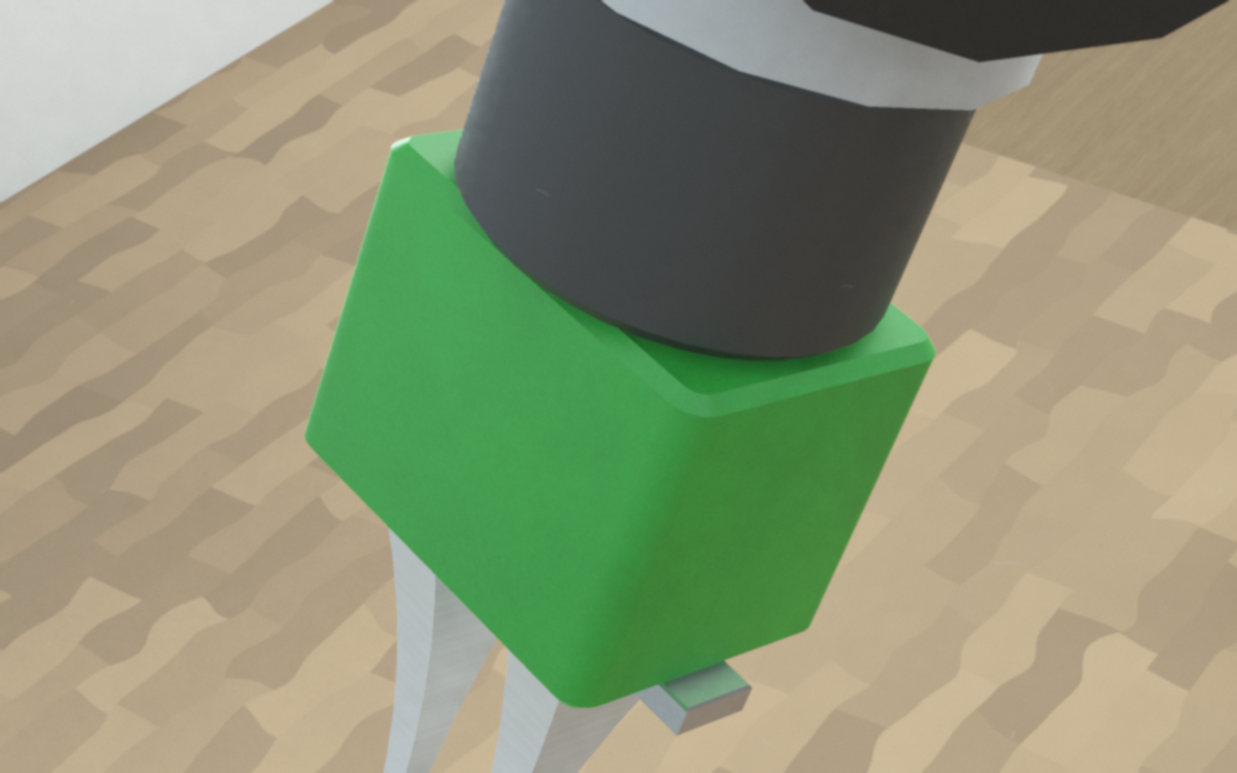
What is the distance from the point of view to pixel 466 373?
0.377m

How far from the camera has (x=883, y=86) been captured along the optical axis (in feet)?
1.066

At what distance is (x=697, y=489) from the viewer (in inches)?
14.01

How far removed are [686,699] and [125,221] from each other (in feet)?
2.721

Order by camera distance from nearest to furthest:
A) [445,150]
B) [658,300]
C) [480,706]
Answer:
[658,300] → [445,150] → [480,706]

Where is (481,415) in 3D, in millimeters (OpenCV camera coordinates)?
(-21, 4, 376)

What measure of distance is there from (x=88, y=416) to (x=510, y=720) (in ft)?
2.191

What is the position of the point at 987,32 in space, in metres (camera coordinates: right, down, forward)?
(0.046, -0.044, 0.304)

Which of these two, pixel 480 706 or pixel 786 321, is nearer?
pixel 786 321

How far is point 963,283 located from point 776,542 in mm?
724

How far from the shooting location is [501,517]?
376 millimetres

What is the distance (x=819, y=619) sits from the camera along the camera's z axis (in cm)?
92.2

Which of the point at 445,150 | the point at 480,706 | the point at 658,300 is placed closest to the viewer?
the point at 658,300

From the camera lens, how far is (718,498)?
0.362 meters

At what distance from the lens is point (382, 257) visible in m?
0.386

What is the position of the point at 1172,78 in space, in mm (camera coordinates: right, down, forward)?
(670, -372, 2957)

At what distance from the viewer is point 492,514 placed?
0.378m

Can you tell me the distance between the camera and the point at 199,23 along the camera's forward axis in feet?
4.130

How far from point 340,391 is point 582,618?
6.2 cm

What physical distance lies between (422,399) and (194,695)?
0.549 meters

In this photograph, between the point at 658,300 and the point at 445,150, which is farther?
the point at 445,150

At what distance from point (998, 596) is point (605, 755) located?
16.7 cm

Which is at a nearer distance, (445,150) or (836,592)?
(445,150)
